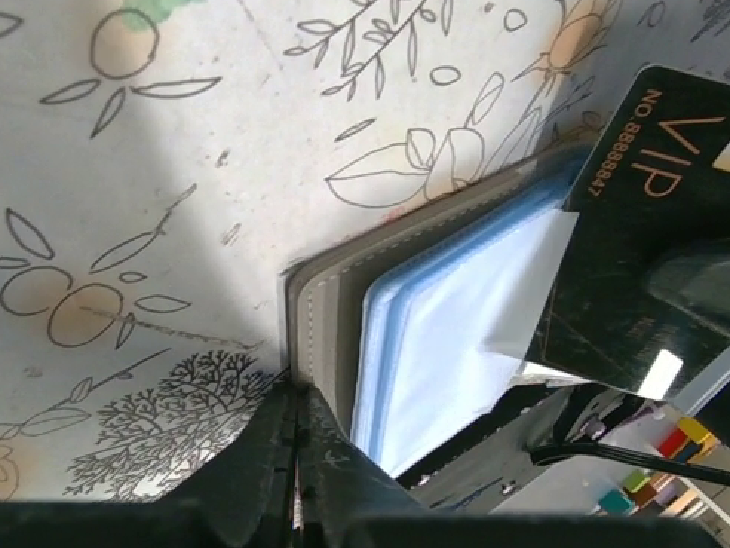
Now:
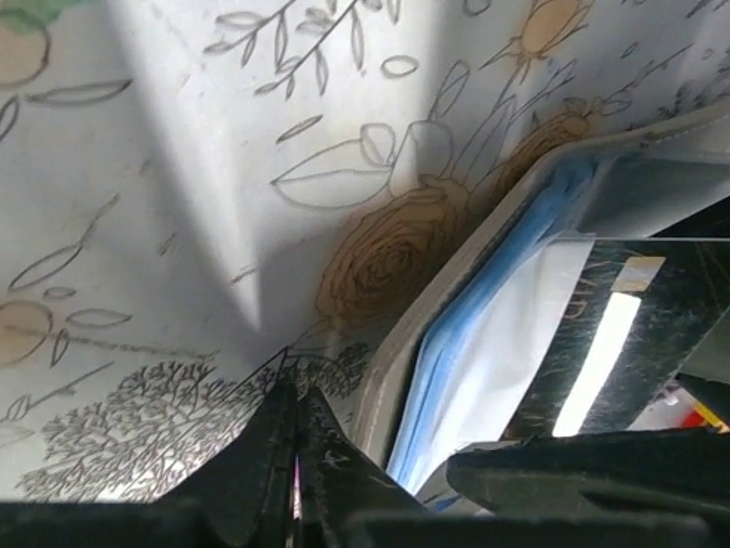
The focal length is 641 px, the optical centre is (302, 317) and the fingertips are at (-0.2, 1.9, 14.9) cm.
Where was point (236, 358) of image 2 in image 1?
[275, 350]
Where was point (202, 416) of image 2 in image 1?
[239, 407]
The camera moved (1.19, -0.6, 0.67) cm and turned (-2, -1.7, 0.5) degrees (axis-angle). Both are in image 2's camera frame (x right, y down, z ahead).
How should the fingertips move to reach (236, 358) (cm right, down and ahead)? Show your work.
Match in image 1: (275, 350)
Lens distortion: small
With the camera's turn undone = (275, 350) rotated by (2, 1.7, -0.5) degrees = (294, 328)
Parallax in x = 294 - 236 = 58 px
Pixels from centre = 294 - 302 = -8 px
Depth = (focal length · move right - pixels from centre · move ahead) / parallax = (641 · 1.19 - (-8) · 0.67) / 58 = (762.79 - (-5.36)) / 58 = 768.15 / 58 = 13.2 cm
Right of the camera = (x - centre x) · depth / focal length = (236 - 302) · 13.2 / 641 = -1.4 cm
Down from the camera = (y - centre y) · depth / focal length = (358 - 317) · 13.2 / 641 = 0.8 cm
Offset = (right, down, depth) - fingertips = (-1.4, 0.8, 13.2) - (-0.2, 1.9, 14.9) = (-1.2, -1.1, -1.7) cm
Would the fingertips close on that exact spot? no
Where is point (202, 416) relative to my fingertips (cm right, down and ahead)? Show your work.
Match in image 1: (239, 407)
Lens distortion: small
With the camera's turn undone = (239, 407) rotated by (2, 1.7, -0.5) degrees = (259, 385)
Parallax in x = 259 - 202 = 57 px
Pixels from centre = 259 - 302 = -43 px
Depth = (focal length · move right - pixels from centre · move ahead) / parallax = (641 · 1.19 - (-43) · 0.67) / 57 = (762.79 - (-28.81)) / 57 = 791.6 / 57 = 13.9 cm
Right of the camera = (x - centre x) · depth / focal length = (202 - 302) · 13.9 / 641 = -2.2 cm
Down from the camera = (y - centre y) · depth / focal length = (416 - 317) · 13.9 / 641 = 2.1 cm
Offset = (right, down, depth) - fingertips = (-2.2, 2.1, 13.9) - (-0.2, 1.9, 14.9) = (-2.0, 0.2, -1.0) cm
Would the fingertips close on that exact spot? yes
